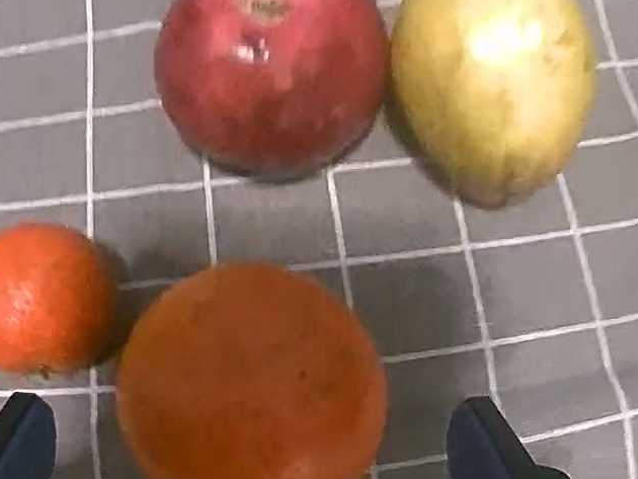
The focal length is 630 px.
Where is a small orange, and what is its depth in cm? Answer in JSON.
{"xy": [38, 288], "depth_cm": 15.3}
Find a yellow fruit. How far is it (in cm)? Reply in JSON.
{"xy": [489, 41], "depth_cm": 15.2}
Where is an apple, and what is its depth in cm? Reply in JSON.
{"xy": [269, 55], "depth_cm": 15.5}
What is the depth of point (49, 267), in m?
0.16
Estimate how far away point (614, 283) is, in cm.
18.0
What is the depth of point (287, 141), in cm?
16.9
